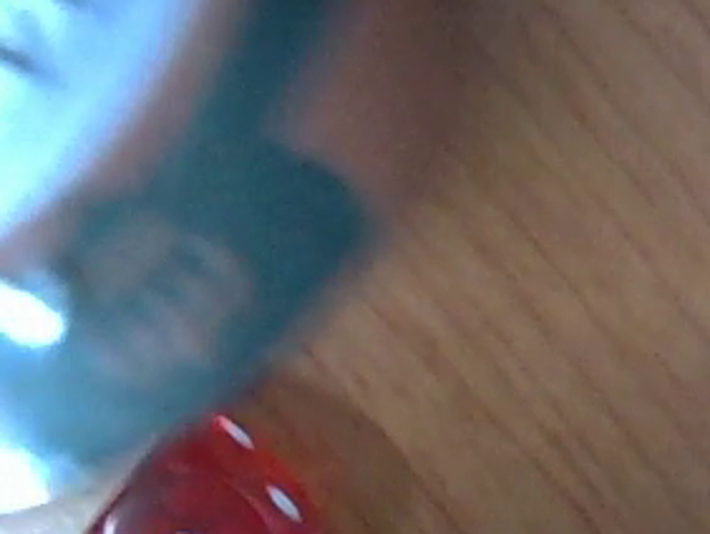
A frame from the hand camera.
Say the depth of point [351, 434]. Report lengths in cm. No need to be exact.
Approximately 9 cm
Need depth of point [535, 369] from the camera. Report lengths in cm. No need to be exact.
Approximately 9 cm
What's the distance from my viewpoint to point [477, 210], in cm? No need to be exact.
Approximately 9 cm
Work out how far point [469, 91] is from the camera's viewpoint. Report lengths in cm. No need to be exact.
Approximately 9 cm
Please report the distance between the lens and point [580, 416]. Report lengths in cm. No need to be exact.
Approximately 9 cm
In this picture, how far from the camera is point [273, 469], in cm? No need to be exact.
Approximately 9 cm
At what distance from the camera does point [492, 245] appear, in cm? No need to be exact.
Approximately 9 cm
